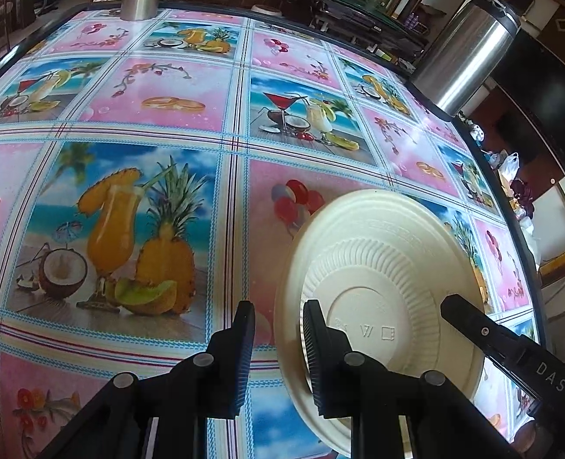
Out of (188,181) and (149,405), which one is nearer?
(149,405)

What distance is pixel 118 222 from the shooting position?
133 mm

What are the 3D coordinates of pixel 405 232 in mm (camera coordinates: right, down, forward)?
(78, 2, 159)

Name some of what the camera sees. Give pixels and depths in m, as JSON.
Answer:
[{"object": "tablecloth", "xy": [116, 196], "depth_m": 0.140}, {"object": "cream plate", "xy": [382, 283], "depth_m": 0.168}, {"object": "steel flask", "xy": [465, 49], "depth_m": 0.318}]

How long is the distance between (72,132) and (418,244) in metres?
0.26

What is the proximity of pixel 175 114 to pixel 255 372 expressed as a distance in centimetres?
19.1

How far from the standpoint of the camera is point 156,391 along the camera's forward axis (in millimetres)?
66

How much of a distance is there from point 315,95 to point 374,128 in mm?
77

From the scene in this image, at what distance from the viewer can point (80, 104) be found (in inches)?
6.42

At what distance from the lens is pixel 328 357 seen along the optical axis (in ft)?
0.26

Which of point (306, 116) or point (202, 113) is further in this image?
point (306, 116)

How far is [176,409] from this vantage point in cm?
5.5

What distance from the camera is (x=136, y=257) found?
0.13 metres

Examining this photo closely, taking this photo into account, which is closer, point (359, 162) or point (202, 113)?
point (202, 113)

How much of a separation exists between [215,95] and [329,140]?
0.369 ft

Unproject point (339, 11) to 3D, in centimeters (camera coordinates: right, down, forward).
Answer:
(37.0, -139.1, 126.0)

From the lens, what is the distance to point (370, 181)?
225mm

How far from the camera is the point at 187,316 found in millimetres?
124
